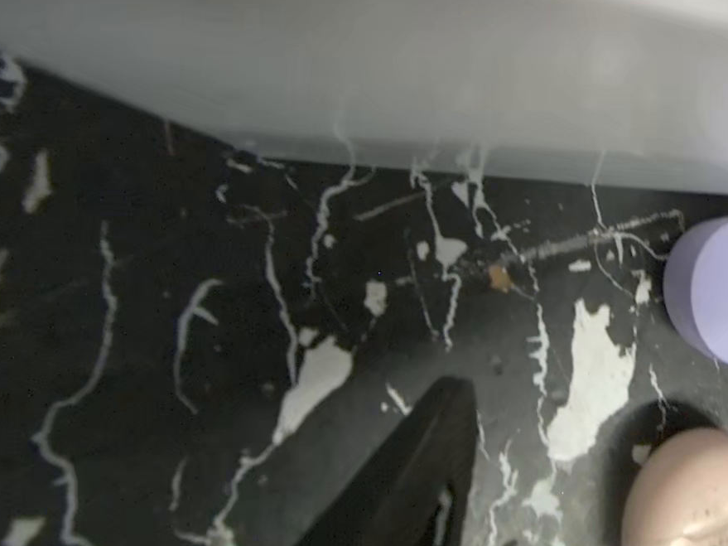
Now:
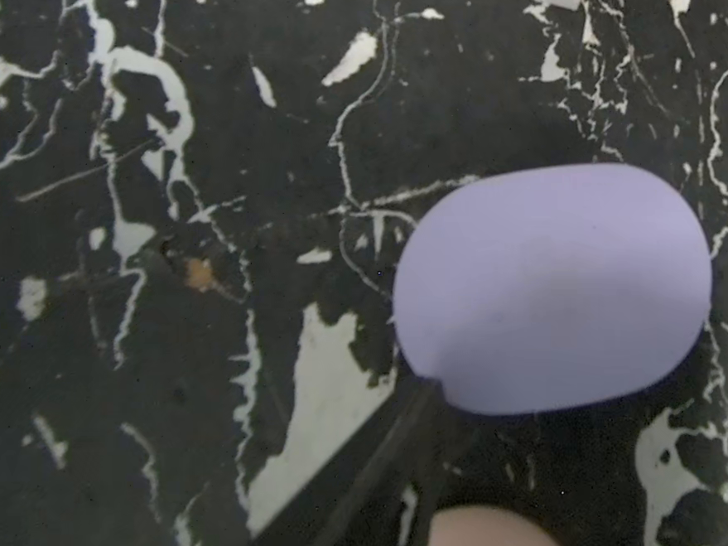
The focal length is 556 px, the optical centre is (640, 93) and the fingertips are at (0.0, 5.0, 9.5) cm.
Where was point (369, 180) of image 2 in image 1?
[612, 211]
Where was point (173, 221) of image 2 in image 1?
[479, 238]
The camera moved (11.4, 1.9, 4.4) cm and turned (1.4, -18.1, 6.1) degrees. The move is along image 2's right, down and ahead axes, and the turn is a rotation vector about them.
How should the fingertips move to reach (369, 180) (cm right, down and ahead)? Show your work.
Match in image 1: (612, 211)
Lens distortion: small
Without the rotation = (612, 211) rotated by (-1.4, 18.1, -6.1) degrees = (806, 223)
Disparity in x = 806 - 369 = 437 px
Pixels from centre = 806 - 640 = 166 px
Depth = (focal length × move right - pixels from centre × move ahead) / disparity = (556 × 11.4 - 166 × 4.4) / 437 = (6338.4 - 730.4) / 437 = 5608 / 437 = 12.8 cm
Right of the camera = (x - centre x) × depth / focal length = (369 - 640) × 12.8 / 556 = -6.2 cm
Down from the camera = (y - centre y) × depth / focal length = (180 - 93) × 12.8 / 556 = 2.0 cm
From the fingertips = (right, down, depth) - fingertips = (-6.2, 2.0, 12.8) - (0.0, 5.0, 9.5) = (-6.2, -3.0, 3.3) cm
Between the fingers? no
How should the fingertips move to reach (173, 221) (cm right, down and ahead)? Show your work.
Match in image 1: (479, 238)
Lens distortion: small
Without the rotation = (479, 238) rotated by (-1.4, 18.1, -6.1) degrees = (675, 254)
Disparity in x = 675 - 173 = 502 px
Pixels from centre = 675 - 640 = 35 px
Depth = (focal length × move right - pixels from centre × move ahead) / disparity = (556 × 11.4 - 35 × 4.4) / 502 = (6338.4 - 154) / 502 = 6184.4 / 502 = 12.3 cm
Right of the camera = (x - centre x) × depth / focal length = (173 - 640) × 12.3 / 556 = -10.3 cm
Down from the camera = (y - centre y) × depth / focal length = (221 - 93) × 12.3 / 556 = 2.8 cm
From the fingertips = (right, down, depth) - fingertips = (-10.3, 2.8, 12.3) - (0.0, 5.0, 9.5) = (-10.3, -2.2, 2.8) cm
Between the fingers? no
